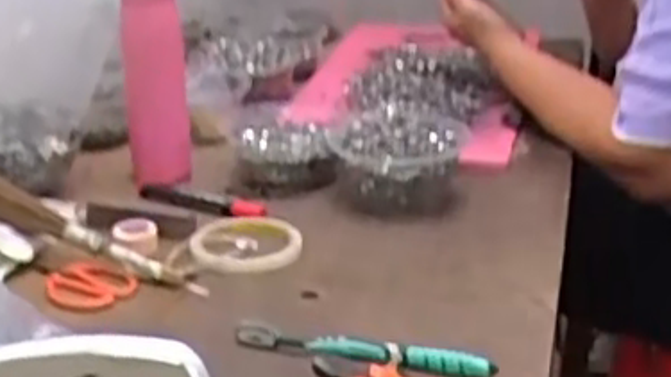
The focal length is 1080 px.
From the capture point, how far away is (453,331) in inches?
33.02

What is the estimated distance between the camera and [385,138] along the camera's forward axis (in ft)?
3.381

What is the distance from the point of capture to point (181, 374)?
61.6 centimetres

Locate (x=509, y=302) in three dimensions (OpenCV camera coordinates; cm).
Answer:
(13.6, 9.1, 86.5)

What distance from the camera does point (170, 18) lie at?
3.359 feet

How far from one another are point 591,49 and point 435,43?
23.1cm

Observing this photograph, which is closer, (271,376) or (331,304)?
(271,376)

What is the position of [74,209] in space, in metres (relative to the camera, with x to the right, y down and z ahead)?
(-0.235, 0.019, 0.954)

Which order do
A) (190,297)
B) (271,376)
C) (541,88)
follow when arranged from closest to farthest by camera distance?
(271,376)
(190,297)
(541,88)

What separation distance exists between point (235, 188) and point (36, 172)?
19.5 centimetres

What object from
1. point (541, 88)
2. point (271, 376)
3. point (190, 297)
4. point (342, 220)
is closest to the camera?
point (271, 376)

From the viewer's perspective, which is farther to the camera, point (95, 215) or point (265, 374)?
point (95, 215)

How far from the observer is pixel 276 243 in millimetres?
960

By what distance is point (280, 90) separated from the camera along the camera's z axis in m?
1.390

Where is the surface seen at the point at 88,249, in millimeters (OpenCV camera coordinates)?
(-212, 52, 910)

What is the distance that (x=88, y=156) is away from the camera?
110.1 centimetres

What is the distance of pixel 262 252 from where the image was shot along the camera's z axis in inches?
37.15

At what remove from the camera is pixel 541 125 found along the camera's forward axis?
4.081 feet

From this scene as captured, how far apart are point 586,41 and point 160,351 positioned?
1.131m

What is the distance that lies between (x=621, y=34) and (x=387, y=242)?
0.836 m

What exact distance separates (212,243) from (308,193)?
15.8cm

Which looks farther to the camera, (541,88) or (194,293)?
(541,88)

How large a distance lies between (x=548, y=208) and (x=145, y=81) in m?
0.425
